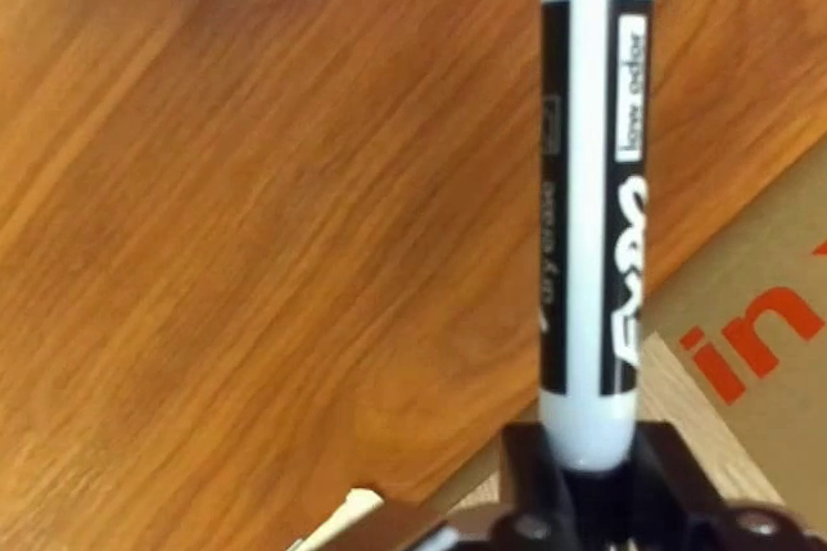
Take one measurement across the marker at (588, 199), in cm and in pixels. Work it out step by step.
Physical size ≈ 1.6 cm
Endpoints: (541, 199), (647, 199)
Size in pixels = 647 − 541 = 106 px
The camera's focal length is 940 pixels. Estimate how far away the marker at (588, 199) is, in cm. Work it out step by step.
Distance = focal length × physical size / size in pixels = 940 × 1.6 / 106 = 14.2 cm
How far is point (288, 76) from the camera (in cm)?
22.3
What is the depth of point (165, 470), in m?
0.282
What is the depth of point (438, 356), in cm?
27.5
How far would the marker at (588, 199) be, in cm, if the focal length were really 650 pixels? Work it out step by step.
Distance = focal length × physical size / size in pixels = 650 × 1.6 / 106 = 9.8 cm
